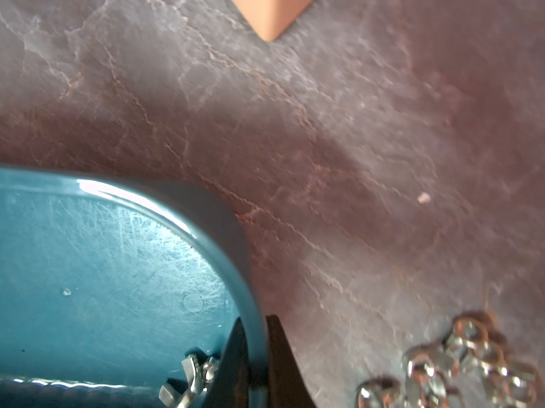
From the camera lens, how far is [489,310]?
16.9 cm

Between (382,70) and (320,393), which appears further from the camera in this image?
(320,393)

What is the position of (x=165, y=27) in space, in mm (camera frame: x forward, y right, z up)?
(123, -61, 93)

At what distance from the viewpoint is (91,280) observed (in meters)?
0.126

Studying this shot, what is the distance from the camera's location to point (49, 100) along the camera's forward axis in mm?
124

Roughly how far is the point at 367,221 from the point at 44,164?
0.204 meters

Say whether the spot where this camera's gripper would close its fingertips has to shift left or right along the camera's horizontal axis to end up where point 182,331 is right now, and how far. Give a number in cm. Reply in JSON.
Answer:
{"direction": "left", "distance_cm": 5.0}

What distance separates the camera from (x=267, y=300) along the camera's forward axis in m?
0.155

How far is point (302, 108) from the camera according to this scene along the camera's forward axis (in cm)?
13.8

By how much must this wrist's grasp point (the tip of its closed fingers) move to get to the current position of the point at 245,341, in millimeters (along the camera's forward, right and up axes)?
(-16, -3, 5)

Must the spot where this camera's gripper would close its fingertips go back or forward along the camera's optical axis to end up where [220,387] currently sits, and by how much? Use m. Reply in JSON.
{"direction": "back", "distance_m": 0.034}

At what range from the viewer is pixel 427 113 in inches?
5.70

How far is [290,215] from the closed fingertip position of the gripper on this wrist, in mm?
70

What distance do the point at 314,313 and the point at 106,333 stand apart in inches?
5.28

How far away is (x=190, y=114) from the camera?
0.434ft

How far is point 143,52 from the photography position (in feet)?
0.409

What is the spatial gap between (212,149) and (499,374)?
0.244m

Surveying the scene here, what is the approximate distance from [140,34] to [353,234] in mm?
170

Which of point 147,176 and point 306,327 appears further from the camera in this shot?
point 306,327

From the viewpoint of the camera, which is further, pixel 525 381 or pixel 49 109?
pixel 525 381

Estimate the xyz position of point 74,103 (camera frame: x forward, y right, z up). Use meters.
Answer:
(0.125, -0.116, 0.055)

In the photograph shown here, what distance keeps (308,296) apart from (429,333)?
0.087 m

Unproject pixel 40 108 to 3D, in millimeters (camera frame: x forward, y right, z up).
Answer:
(124, -137, 52)

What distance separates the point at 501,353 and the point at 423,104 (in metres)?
0.167

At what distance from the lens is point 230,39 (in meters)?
0.127
